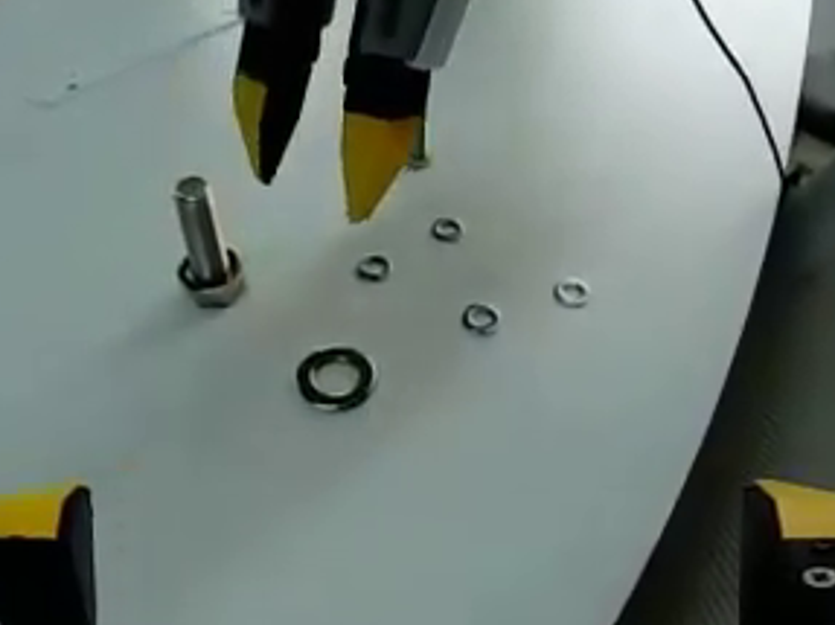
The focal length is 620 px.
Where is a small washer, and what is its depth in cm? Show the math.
Location: (324, 359)
Edge pixels: (298, 379), (373, 379)
Size in pixels = 373 − 298 = 75 px
Actual size ≈ 3.4 cm
Distance = focal length × actual size ÷ size in pixels = 620 × 3.4 ÷ 75 = 28.1 cm
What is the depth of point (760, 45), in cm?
65.9
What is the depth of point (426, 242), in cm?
34.9
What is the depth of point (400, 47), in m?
0.202
